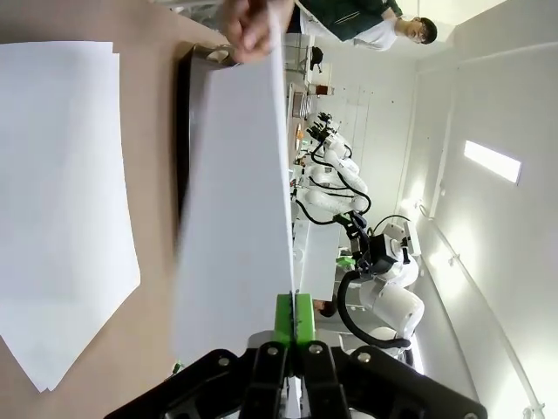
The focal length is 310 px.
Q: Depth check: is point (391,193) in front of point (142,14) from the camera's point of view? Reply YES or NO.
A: NO
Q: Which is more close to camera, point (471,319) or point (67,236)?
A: point (67,236)
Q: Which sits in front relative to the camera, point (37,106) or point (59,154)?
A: point (37,106)
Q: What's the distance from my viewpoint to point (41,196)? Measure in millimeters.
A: 215
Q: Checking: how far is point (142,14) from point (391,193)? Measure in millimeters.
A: 5450
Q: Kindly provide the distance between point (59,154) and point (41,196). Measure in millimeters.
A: 43
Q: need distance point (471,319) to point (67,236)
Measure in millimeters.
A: 3199
